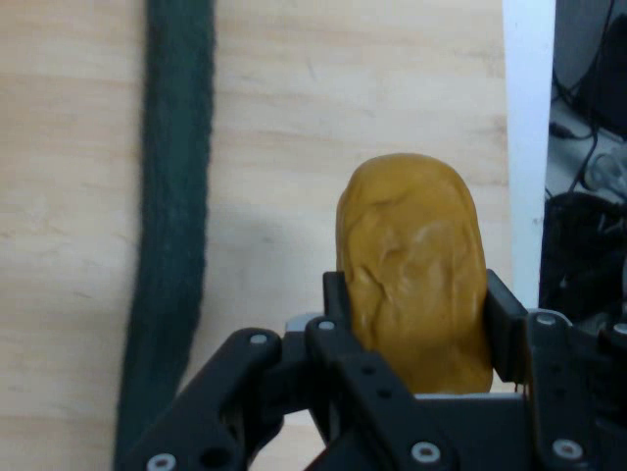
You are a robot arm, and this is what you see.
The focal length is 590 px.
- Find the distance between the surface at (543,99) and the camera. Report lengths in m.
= 0.391
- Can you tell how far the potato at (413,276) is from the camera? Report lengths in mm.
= 175
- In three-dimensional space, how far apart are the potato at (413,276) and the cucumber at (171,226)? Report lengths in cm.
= 16.9
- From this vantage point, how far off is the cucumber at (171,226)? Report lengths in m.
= 0.307
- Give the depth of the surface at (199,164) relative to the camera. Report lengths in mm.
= 319
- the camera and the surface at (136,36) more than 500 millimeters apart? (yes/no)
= no
